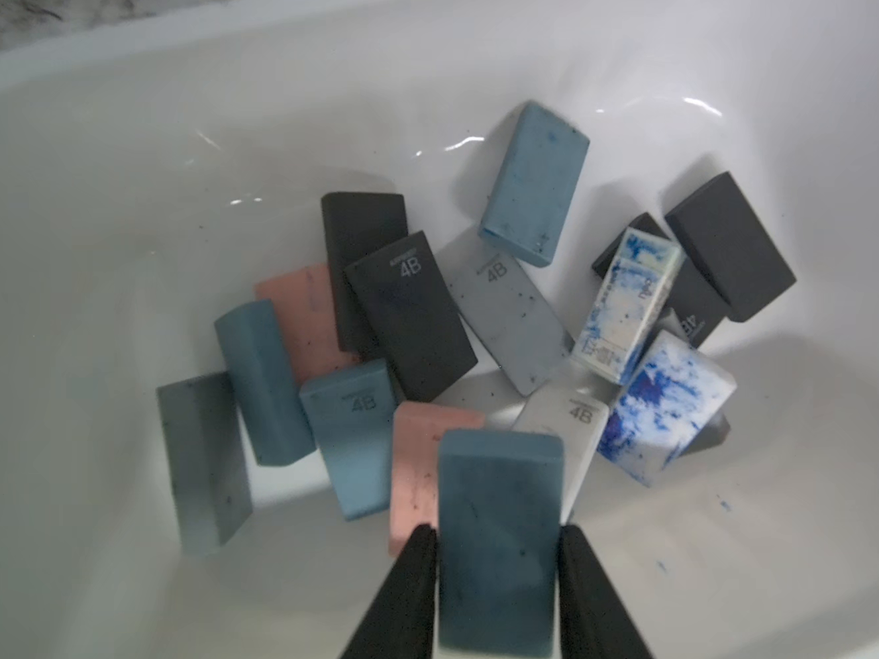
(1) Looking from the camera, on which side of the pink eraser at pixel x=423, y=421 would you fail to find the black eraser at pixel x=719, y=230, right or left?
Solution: left
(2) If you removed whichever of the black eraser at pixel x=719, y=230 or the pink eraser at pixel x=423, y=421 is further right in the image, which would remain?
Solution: the pink eraser
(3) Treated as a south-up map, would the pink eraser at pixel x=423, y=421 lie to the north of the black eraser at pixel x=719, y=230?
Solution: yes
